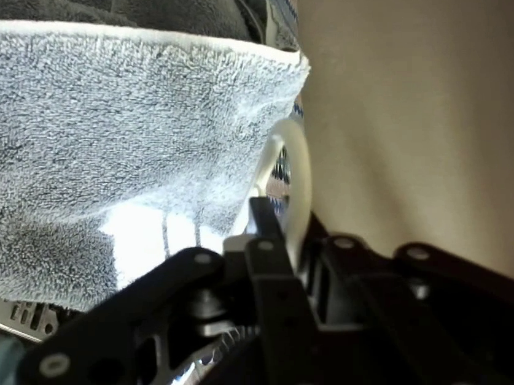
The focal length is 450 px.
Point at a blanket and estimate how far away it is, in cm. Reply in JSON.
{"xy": [17, 139], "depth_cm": 21.9}
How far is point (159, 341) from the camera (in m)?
0.101
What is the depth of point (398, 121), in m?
1.499
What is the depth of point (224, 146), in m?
0.275
